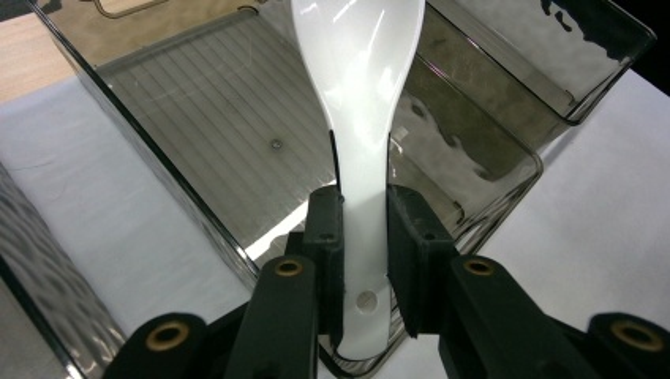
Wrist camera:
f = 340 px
Prompt: Depth to the spoon at (x=359, y=119), please.
A: 16.7 in
B: 3.5 in
C: 7.7 in
D: 36.4 in
Response: B

Prompt: The point at (x=623, y=242) — depth?
A: 22.5 in
B: 10.5 in
Response: B

Prompt: what depth is the point at (x=160, y=250) at
A: 4.0 in
B: 7.9 in
C: 15.4 in
Response: B

